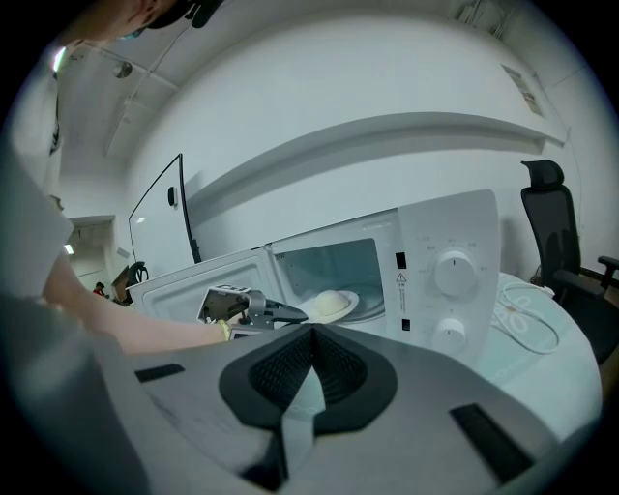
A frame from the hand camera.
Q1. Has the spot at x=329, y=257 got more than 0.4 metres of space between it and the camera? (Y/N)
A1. Y.

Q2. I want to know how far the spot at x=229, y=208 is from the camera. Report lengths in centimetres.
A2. 92 centimetres.

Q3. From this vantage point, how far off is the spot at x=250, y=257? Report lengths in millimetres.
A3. 357 millimetres.

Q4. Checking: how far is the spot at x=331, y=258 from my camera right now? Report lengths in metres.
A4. 0.57 metres.

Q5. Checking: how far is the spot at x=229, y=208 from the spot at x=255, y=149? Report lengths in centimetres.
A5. 45 centimetres.

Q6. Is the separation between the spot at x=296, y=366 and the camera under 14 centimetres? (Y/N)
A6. Y.

